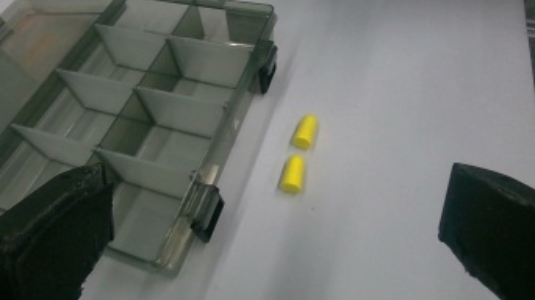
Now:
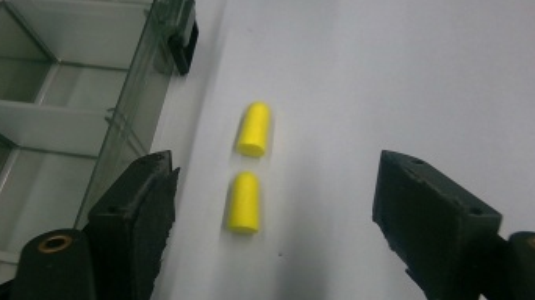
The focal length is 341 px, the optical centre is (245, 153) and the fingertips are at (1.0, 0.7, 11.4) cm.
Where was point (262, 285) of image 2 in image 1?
[298, 224]
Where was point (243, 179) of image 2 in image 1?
[293, 159]
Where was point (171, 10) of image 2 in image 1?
[263, 53]
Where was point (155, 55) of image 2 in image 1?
[250, 79]
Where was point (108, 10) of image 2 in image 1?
[227, 49]
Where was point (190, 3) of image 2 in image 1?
[274, 50]
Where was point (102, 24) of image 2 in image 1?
[221, 57]
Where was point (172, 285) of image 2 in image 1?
[242, 217]
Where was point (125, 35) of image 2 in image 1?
[233, 65]
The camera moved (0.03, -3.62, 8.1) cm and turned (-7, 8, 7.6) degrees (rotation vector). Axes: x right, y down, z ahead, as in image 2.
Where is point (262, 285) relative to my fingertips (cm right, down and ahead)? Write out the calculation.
In image 1: (298, 224)
Lens distortion: small
With the camera's turn undone = (298, 224) rotated by (7, -8, -7.6) degrees = (255, 177)
Disparity in y = 177 - 285 = -108 px
Pixels from centre = 177 - 153 = 24 px
Depth = (focal length * move down - pixels from centre * move ahead) / disparity = (341 * (-3.62) - 24 * 8.1) / (-108) = (-1234.42 - 194.4) / (-108) = -1428.82 / (-108) = 13.2 cm
Right of the camera = (x - centre x) * depth / focal length = (262 - 245) * 13.2 / 341 = 0.7 cm
Down from the camera = (y - centre y) * depth / focal length = (285 - 153) * 13.2 / 341 = 5.1 cm
Offset = (right, down, depth) - fingertips = (0.7, 5.1, 13.2) - (1.0, 0.7, 11.4) = (-0.3, 4.4, 1.8) cm
If I closed now, would that point be between the fingertips? no
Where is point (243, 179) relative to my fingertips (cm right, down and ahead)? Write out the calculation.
In image 1: (293, 159)
Lens distortion: small
With the camera's turn undone = (293, 159) rotated by (7, -8, -7.6) degrees = (243, 114)
Disparity in y = 114 - 179 = -65 px
Pixels from centre = 114 - 153 = -39 px
Depth = (focal length * move down - pixels from centre * move ahead) / disparity = (341 * (-3.62) - (-39) * 8.1) / (-65) = (-1234.42 - (-315.9)) / (-65) = -918.52 / (-65) = 14.1 cm
Right of the camera = (x - centre x) * depth / focal length = (243 - 245) * 14.1 / 341 = -0.1 cm
Down from the camera = (y - centre y) * depth / focal length = (179 - 153) * 14.1 / 341 = 1.1 cm
Offset = (right, down, depth) - fingertips = (-0.1, 1.1, 14.1) - (1.0, 0.7, 11.4) = (-1.1, 0.4, 2.7) cm
If I closed now, would that point be between the fingertips? no
